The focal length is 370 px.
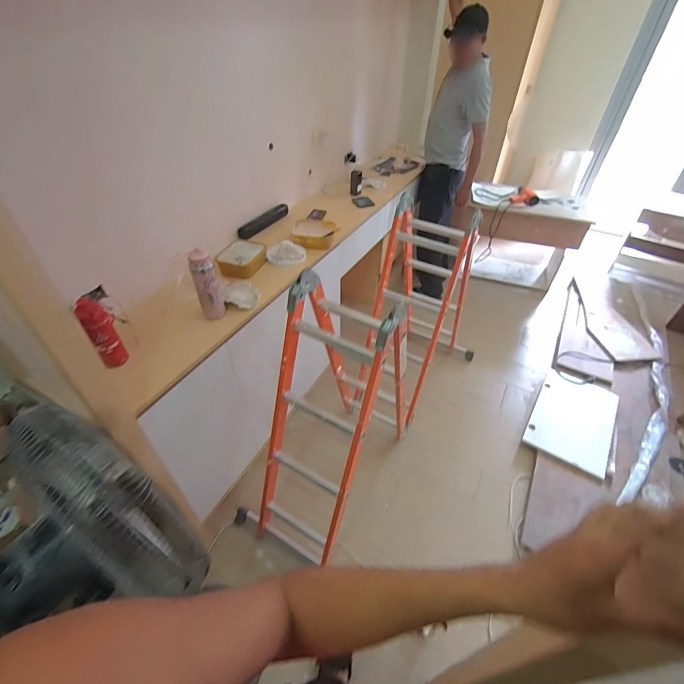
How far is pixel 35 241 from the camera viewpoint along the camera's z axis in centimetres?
108.4

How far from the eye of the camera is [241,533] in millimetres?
1644

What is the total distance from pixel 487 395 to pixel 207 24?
83.64 inches

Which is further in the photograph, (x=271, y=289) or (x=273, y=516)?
(x=273, y=516)

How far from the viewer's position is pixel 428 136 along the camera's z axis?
7.349ft

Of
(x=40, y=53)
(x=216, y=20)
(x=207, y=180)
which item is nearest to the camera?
(x=40, y=53)

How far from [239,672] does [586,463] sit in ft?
6.513

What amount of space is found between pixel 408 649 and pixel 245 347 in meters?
1.231

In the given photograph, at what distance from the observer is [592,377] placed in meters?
2.191

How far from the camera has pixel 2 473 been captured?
0.911 m

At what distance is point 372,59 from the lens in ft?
6.848

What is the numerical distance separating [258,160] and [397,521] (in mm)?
1852

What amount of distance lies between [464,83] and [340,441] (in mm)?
2013

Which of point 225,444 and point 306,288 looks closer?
point 306,288

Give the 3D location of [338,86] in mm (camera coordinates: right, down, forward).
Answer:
(-16, -1373, 2002)

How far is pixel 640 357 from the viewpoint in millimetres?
2262

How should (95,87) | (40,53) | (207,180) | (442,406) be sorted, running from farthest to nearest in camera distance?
(442,406) > (207,180) > (95,87) > (40,53)

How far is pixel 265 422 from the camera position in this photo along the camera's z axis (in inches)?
67.21

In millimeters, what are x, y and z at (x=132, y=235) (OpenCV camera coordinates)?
(-778, -395, 1381)

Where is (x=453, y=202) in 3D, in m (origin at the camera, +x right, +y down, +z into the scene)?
(0.716, -0.894, 2.392)

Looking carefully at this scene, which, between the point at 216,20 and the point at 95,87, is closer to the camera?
the point at 95,87

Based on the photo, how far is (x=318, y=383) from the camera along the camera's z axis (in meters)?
2.153

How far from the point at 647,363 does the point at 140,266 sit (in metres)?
2.768
